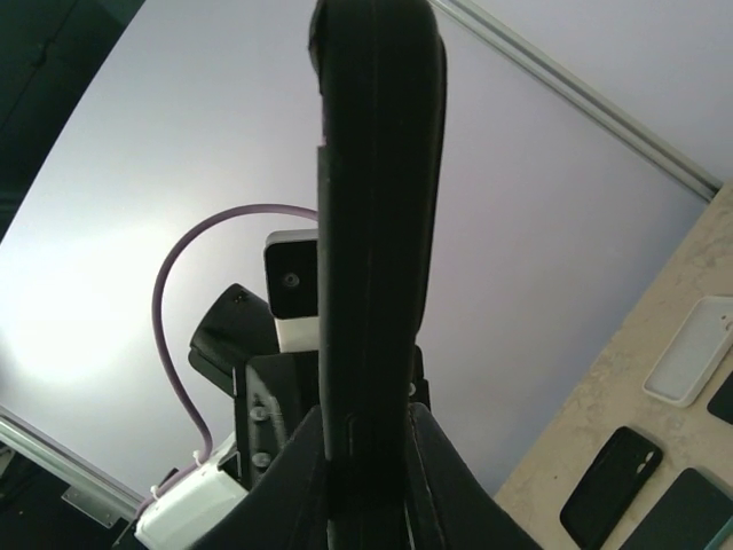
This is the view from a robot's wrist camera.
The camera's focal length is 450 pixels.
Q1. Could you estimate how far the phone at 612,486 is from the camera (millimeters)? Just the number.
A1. 534

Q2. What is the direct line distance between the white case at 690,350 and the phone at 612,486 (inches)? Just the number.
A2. 7.7

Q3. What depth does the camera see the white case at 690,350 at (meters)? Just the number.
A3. 0.557

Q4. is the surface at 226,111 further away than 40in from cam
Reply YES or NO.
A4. NO

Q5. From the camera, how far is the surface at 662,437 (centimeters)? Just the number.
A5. 52.5

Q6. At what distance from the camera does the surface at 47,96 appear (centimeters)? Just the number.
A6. 238.3

